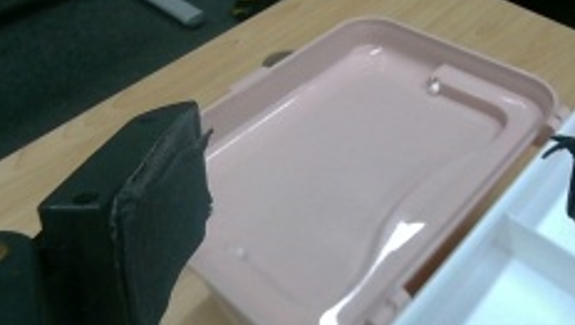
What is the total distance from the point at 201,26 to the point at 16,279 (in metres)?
1.678

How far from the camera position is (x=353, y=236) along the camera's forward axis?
26.7 centimetres

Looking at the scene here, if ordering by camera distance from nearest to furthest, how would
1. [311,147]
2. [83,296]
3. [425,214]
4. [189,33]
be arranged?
[83,296], [425,214], [311,147], [189,33]

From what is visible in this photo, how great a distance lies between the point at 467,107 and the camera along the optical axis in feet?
1.054

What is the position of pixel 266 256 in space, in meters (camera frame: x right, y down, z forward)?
(-0.009, 0.046, 0.267)

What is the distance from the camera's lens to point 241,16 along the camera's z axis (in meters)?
1.686

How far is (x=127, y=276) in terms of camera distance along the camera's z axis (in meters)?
0.077

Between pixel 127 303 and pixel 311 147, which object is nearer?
pixel 127 303

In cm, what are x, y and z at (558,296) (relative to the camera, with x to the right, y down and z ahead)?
(12.1, 6.0, 22.9)

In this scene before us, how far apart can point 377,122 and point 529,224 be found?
4.31 inches

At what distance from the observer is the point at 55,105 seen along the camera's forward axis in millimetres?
1469

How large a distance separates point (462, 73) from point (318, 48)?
3.73 inches

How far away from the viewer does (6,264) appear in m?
0.072

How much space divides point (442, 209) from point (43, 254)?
0.716 feet

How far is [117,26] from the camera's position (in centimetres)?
168.6

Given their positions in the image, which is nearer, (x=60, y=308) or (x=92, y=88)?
(x=60, y=308)

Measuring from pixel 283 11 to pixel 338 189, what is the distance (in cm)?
33.5

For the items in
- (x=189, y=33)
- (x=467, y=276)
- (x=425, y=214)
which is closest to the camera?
(x=467, y=276)

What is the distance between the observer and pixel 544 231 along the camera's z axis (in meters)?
0.251

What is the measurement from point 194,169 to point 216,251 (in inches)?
6.61

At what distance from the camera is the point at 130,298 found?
0.257 feet

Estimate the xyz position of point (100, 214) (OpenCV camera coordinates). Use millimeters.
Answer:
(-24, 7, 73)

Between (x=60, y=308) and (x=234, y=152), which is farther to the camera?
(x=234, y=152)
